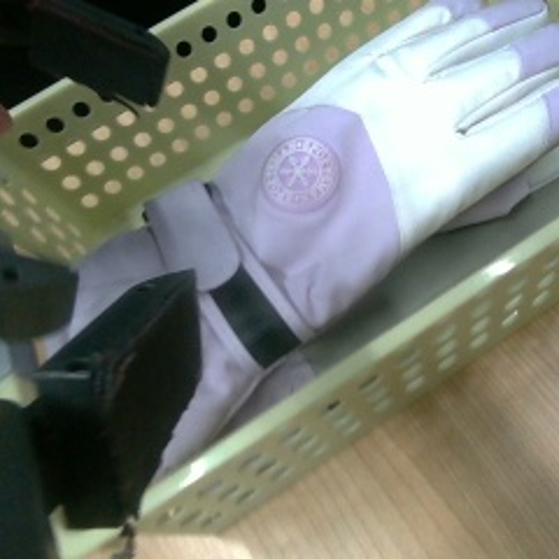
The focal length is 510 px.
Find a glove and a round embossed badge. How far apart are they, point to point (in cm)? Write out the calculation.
Glove: at (450, 110), depth ≈ 18.7 cm
Round embossed badge: at (303, 164), depth ≈ 18.9 cm
Gap in the image plane ≈ 5.8 cm
Depth gap = 18.9 - 18.7 = 0.2 cm
Distance = √(gap in the image plane² + depth gap²) = √(5.8² + 0.2²) = 5.8 cm
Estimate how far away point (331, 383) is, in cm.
13.6
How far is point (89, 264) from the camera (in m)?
0.203
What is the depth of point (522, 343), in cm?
21.1
